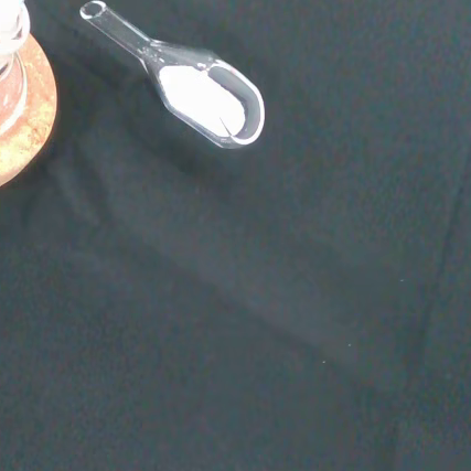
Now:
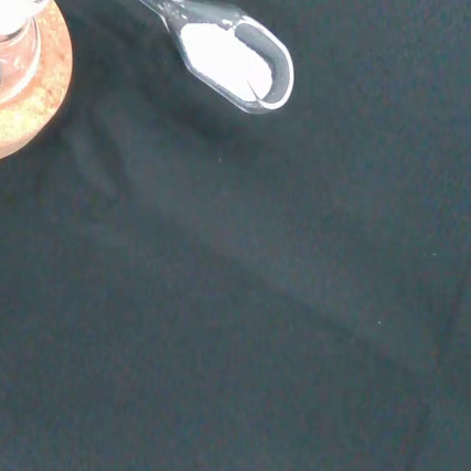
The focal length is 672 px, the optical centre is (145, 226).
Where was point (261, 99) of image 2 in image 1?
[234, 135]
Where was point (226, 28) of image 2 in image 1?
[200, 69]
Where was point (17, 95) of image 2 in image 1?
[5, 132]
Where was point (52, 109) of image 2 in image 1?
[37, 146]
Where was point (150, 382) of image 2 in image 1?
[130, 400]
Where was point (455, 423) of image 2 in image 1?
[424, 442]
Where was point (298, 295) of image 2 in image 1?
[272, 318]
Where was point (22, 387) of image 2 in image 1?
[8, 405]
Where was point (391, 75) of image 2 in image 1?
[359, 112]
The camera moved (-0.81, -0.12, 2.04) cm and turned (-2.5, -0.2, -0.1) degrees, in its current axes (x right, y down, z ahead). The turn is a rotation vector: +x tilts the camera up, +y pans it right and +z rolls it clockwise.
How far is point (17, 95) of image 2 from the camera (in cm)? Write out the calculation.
Match in image 1: (5, 132)
Lens distortion: small
Corrected for the turn = (5, 132) rotated by (2.5, 0.2, 0.1) degrees = (7, 102)
Shift in x = 7 − 17 = -10 px
Pixels from centre = 7 − 145 = -138 px
Depth = (focal length × move right − pixels from centre × move ahead) ÷ shift = (672 × (-0.81) − (-138) × 2.04) ÷ (-10) = (-544.32 − (-281.52)) ÷ (-10) = -262.8 ÷ (-10) = 26.3 cm
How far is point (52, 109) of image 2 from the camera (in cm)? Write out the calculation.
Match in image 1: (37, 146)
Lens distortion: small
Corrected for the turn = (37, 146) rotated by (2.5, 0.2, 0.1) degrees = (39, 116)
Shift in x = 39 − 52 = -13 px
Pixels from centre = 39 − 145 = -106 px
Depth = (focal length × move right − pixels from centre × move ahead) ÷ shift = (672 × (-0.81) − (-106) × 2.04) ÷ (-13) = (-544.32 − (-216.24)) ÷ (-13) = -328.08 ÷ (-13) = 25.2 cm
